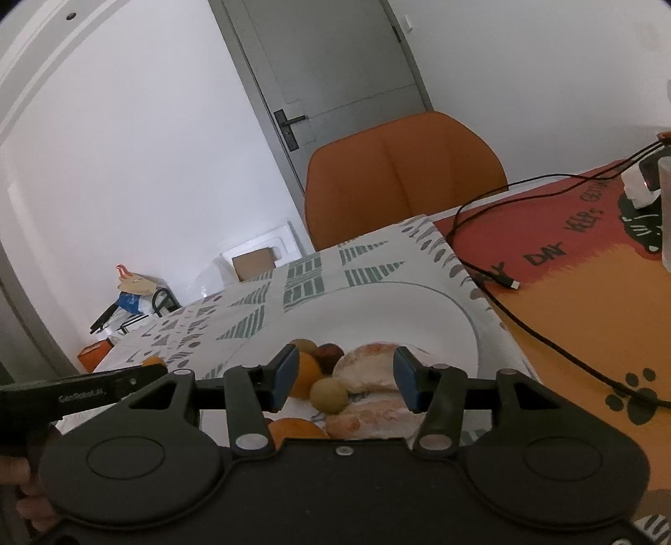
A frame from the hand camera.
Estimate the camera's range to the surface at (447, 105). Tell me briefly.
Maybe 128.2 centimetres.
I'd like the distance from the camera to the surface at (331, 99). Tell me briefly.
The camera is 142.6 centimetres from the surface at (331, 99).
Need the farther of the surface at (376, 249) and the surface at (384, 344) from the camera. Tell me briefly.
The surface at (376, 249), it's more distant.
